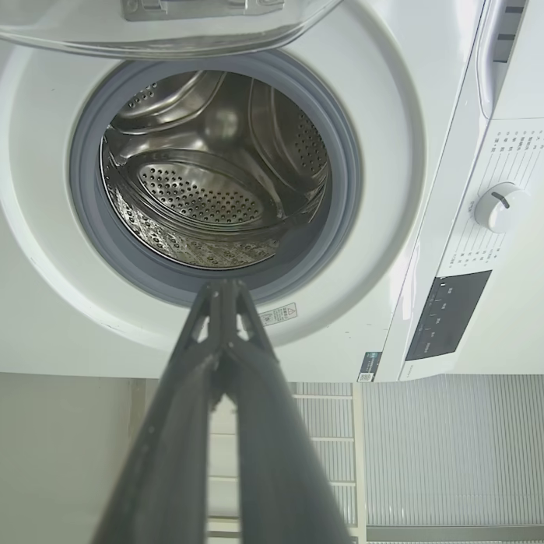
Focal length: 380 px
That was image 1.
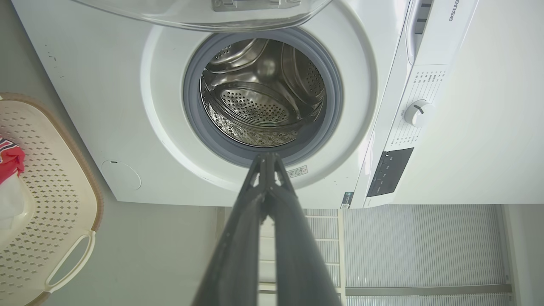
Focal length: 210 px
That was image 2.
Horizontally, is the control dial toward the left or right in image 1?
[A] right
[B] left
A
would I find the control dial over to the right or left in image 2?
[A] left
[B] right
B
